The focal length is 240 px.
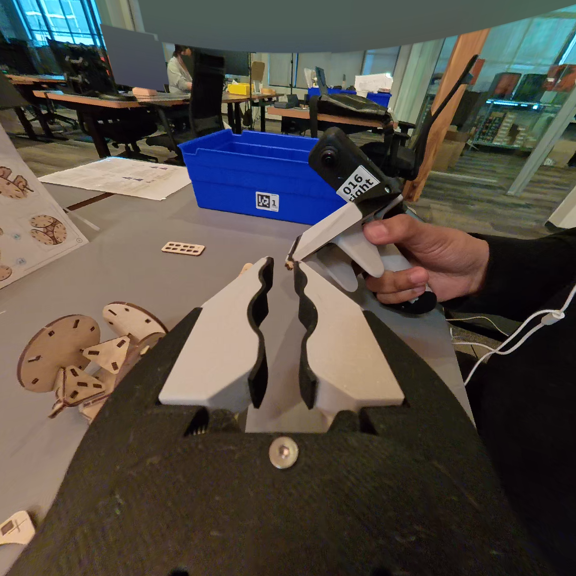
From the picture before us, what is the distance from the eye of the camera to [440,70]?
13.549 feet

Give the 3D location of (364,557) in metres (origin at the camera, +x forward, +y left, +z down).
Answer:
(0.038, -0.012, 0.042)

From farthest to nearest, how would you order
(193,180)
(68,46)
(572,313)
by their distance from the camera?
(68,46) → (193,180) → (572,313)

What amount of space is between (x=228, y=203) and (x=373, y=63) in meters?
6.62

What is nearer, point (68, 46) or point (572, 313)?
point (572, 313)

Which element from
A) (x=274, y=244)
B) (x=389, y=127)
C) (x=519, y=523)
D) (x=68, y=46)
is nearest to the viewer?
(x=519, y=523)

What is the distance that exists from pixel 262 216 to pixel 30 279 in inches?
12.49

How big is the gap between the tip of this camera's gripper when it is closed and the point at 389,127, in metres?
1.51

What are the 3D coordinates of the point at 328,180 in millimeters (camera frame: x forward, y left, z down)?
(269, -46, -120)

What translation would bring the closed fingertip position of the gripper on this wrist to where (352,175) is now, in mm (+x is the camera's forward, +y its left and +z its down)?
(104, -69, -105)

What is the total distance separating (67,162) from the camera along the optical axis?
272.6 cm

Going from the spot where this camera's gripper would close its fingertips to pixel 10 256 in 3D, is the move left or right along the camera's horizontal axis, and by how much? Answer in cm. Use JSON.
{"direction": "left", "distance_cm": 30.6}

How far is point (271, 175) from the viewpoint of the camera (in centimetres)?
37.9

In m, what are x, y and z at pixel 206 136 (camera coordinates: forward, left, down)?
(0.450, 0.151, -0.281)

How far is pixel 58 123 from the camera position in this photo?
386.8cm

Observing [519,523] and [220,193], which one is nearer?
[519,523]

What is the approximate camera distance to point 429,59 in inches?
167.90

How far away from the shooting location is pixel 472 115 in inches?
150.53

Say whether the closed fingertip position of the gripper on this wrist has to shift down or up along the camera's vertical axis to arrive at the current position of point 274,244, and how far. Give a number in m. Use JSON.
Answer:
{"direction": "up", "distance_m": 0.052}

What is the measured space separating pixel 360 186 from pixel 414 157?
195.6 centimetres

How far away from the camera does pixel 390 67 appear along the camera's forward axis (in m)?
4.88

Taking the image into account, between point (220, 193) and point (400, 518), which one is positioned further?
point (220, 193)

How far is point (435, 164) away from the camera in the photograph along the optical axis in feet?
12.06

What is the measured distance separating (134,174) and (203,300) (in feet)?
1.58

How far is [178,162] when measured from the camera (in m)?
2.33

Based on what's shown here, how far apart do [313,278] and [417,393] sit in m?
0.06

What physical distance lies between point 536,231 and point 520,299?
9.500 ft
